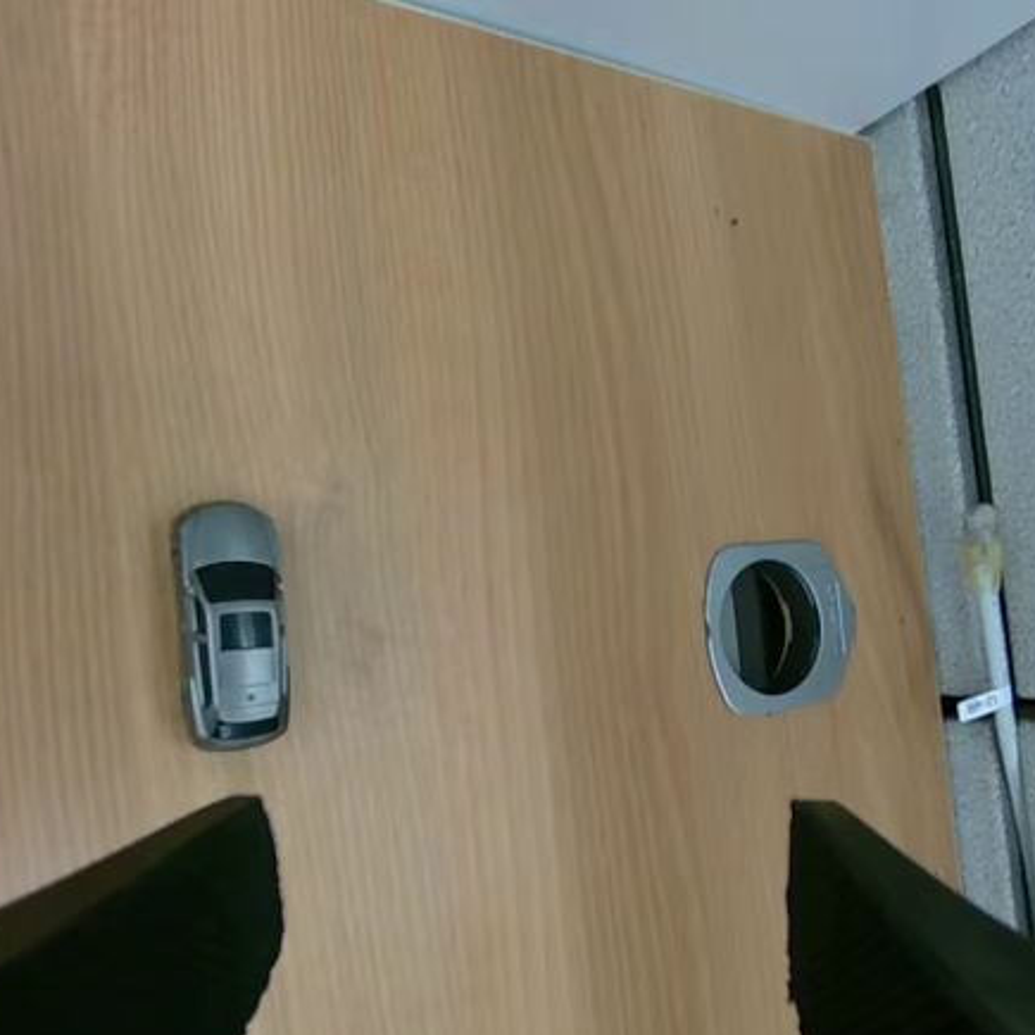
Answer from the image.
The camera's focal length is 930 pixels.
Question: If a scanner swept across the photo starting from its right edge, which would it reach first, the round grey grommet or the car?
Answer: the round grey grommet

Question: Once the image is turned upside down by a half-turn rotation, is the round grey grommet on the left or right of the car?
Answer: left

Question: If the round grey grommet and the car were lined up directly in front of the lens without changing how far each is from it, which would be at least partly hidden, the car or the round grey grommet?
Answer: the round grey grommet

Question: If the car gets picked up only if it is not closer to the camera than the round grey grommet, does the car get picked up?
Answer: no

